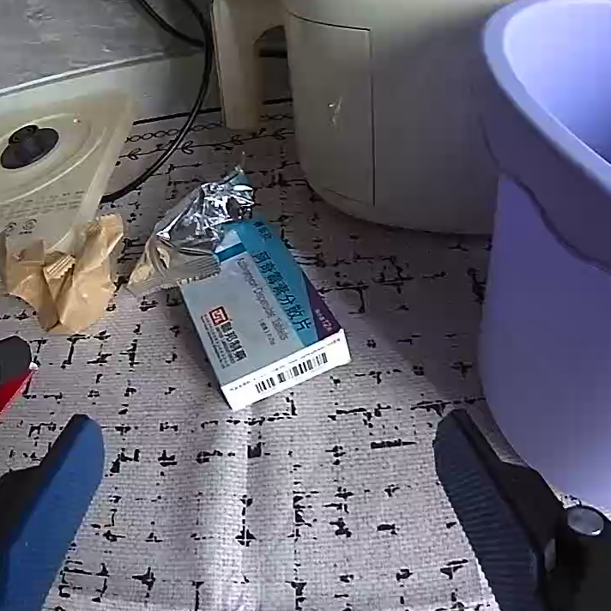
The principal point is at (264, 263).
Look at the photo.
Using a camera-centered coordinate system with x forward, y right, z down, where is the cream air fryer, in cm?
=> (20.9, 7.8, -11.8)
